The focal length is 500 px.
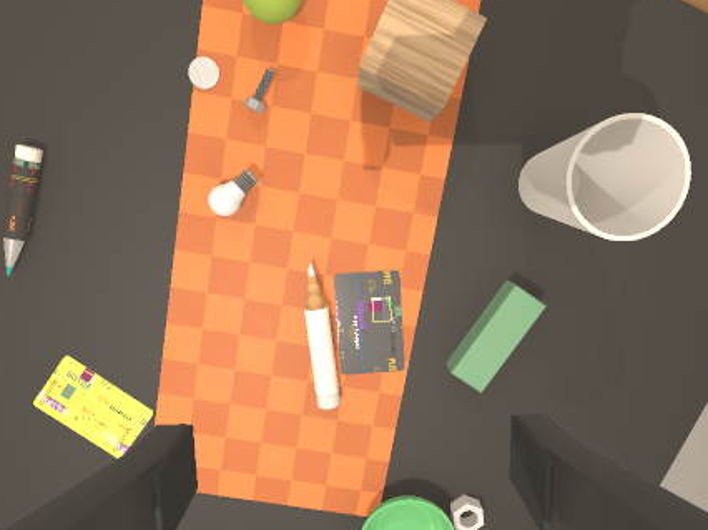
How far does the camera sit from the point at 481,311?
411 mm

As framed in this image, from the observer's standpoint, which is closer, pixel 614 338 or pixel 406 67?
pixel 406 67

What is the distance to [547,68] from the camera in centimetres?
38.5

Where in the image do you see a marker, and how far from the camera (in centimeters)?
(321,346), 39.3 centimeters

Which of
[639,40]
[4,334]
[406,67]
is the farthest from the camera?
[4,334]

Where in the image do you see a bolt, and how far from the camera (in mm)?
(260,92), 376 mm

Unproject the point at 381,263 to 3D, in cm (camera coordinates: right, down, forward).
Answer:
(2.2, -0.1, 40.4)

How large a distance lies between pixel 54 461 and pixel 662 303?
1.749 feet

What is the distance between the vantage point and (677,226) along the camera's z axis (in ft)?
1.319

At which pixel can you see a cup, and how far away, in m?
[612,178], 0.351 m

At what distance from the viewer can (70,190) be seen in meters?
0.395

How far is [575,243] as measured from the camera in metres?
0.403

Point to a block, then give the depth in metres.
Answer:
[494, 336], 0.387 metres

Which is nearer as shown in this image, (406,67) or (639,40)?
(406,67)

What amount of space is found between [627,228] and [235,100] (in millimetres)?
290

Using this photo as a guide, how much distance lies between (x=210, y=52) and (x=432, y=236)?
0.723ft

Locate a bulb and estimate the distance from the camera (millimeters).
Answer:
(231, 193), 375 millimeters

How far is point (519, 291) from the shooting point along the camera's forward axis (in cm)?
38.3

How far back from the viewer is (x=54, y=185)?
39.4 centimetres

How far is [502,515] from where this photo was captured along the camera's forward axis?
0.437 metres

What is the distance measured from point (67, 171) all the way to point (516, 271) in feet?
1.196

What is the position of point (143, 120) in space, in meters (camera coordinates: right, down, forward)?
(-0.161, -0.111, 0.388)

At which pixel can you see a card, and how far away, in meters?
(369, 321), 0.409 meters
